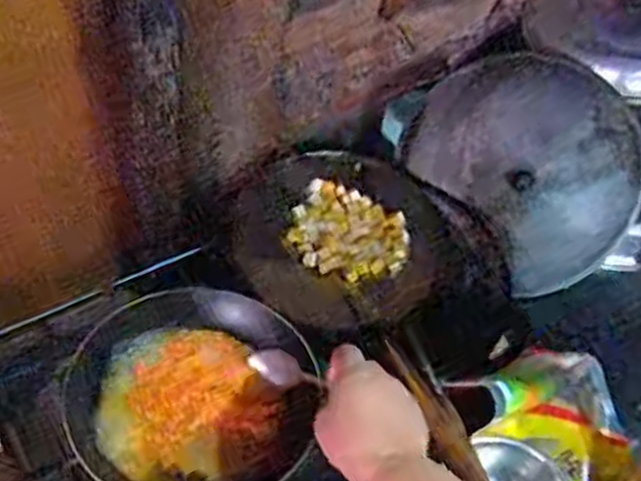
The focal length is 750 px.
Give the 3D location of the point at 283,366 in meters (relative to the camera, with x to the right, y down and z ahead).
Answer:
(-0.036, 0.120, 0.710)

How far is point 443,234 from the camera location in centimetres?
97.5

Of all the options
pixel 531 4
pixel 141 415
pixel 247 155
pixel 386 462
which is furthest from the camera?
pixel 531 4

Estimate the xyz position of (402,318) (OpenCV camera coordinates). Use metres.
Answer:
(0.096, 0.093, 0.905)

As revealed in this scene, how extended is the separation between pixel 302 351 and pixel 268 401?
59 millimetres

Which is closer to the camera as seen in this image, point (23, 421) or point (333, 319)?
point (23, 421)

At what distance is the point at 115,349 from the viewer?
0.754 m

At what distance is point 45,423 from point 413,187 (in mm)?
552

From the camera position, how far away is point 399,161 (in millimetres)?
1039

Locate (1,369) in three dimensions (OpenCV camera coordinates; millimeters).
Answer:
(-327, 132, 743)

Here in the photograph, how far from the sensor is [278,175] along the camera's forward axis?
97.9 cm

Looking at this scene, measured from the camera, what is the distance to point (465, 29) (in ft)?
3.607

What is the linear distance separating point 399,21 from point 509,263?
34.5cm

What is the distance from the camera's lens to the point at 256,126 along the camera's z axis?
95.8cm

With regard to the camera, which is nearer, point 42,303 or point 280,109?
point 42,303

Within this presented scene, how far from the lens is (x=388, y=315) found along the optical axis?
909 millimetres

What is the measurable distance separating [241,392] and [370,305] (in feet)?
0.792

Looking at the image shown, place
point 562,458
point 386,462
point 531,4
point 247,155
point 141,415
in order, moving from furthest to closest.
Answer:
point 531,4, point 247,155, point 562,458, point 141,415, point 386,462

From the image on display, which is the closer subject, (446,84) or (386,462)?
(386,462)

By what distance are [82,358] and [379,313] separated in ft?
1.173

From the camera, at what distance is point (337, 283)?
941 mm

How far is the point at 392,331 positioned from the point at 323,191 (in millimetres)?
212

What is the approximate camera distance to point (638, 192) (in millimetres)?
1053
